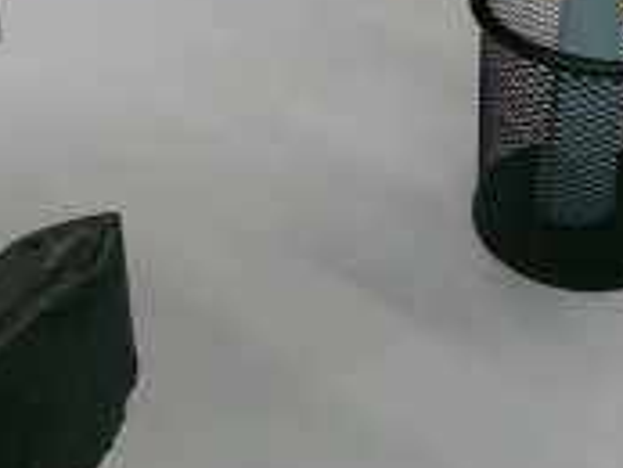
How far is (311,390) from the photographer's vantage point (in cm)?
25.9

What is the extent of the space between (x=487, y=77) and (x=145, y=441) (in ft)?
0.52

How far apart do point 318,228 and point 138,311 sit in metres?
0.07

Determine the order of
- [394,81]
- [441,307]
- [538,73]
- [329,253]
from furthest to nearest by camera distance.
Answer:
[394,81], [329,253], [441,307], [538,73]

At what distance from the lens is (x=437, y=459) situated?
23.6 centimetres

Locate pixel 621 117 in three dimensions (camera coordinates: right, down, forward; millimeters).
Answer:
(92, -35, 222)

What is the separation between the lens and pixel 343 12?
441 mm

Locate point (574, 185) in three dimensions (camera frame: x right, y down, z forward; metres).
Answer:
(0.085, -0.016, 0.246)

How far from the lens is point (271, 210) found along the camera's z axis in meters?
0.33

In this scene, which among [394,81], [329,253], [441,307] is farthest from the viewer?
[394,81]

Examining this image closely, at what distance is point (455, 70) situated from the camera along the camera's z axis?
388mm

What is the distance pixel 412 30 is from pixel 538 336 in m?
0.21

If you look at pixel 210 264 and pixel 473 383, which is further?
pixel 210 264

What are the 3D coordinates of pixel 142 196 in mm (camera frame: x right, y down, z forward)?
(-70, -16, 339)

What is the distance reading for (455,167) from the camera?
0.33 meters

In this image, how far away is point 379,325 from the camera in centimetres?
27.5

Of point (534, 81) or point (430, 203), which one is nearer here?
point (534, 81)

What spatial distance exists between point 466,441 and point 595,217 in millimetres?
85

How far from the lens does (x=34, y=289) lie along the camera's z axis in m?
0.07

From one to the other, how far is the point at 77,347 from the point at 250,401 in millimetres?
184

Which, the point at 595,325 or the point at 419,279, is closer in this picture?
the point at 595,325

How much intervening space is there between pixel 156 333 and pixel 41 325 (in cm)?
21.4

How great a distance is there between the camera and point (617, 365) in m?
0.25
